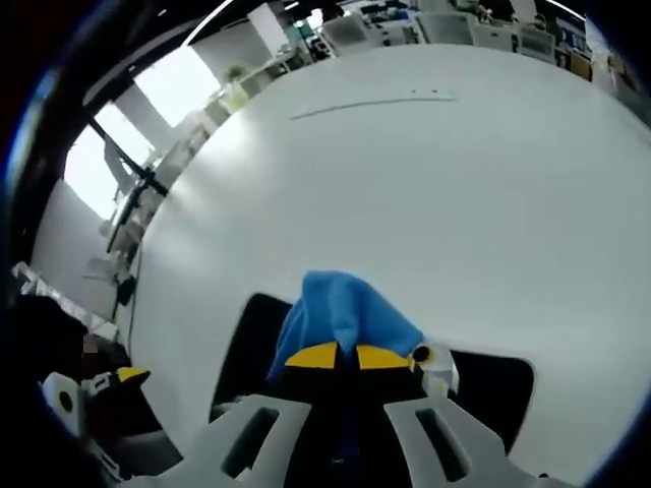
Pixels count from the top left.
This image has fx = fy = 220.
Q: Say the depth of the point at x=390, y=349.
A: around 0.11 m
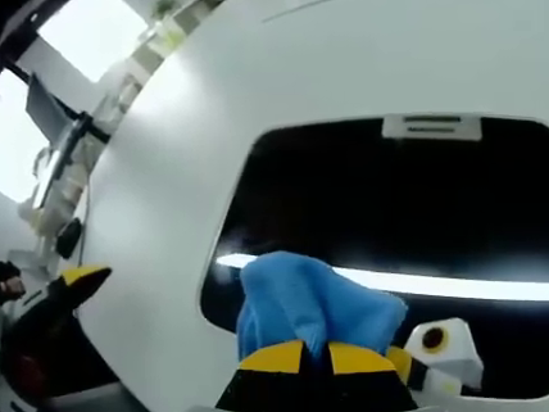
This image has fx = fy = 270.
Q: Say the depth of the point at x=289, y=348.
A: around 0.10 m
